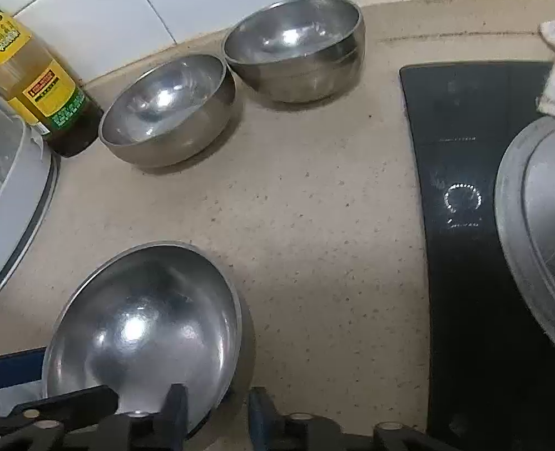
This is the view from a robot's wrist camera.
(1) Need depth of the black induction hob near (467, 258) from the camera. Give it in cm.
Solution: 20.6 centimetres
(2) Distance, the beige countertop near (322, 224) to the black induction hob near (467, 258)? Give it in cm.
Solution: 9.0 centimetres
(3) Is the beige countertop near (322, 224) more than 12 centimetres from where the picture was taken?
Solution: Yes
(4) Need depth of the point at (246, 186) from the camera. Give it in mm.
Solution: 298 millimetres
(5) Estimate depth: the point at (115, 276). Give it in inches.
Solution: 7.4 inches
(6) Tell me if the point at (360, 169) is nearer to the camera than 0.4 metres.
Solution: Yes
